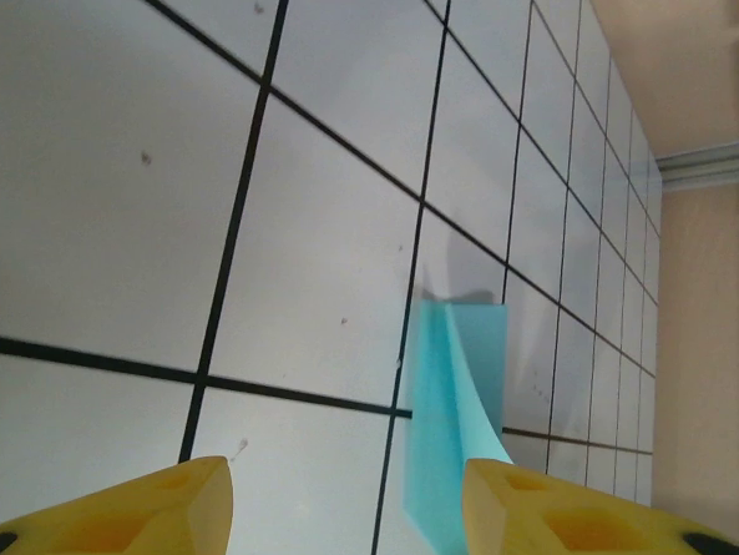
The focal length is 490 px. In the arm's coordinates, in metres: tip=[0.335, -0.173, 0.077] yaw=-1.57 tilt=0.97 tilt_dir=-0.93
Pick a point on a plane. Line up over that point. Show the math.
Plane: pixel (446, 399)
Where the gripper would land: (161, 433)
Error right in the image ~ 0.154 m
Error up in the image ~ -0.005 m (as if seen from straight overhead; perspective puts the point's pixel above the landing spot)
Image right, in the arm's axes = (cos(yaw), sin(yaw)) = (cos(-1.57), sin(-1.57)) = (0.001, -1.000)
Image up, in the arm's axes = (-sin(yaw), cos(yaw)) = (1.000, 0.001)
Move = error right * image right + error up * image up = 0.154 * (0.001, -1.000) + (-0.005) * (1.000, 0.001) = (-0.005, -0.154) m
Target = tip + move = (0.335, -0.173) + (-0.005, -0.154) = (0.330, -0.327) m
Length of the move = sqrt((-0.005)**2 + (-0.154)**2) = 0.154 m
Lined up before moving (within 0.02 m)? 0.154 >= 0.02, so no
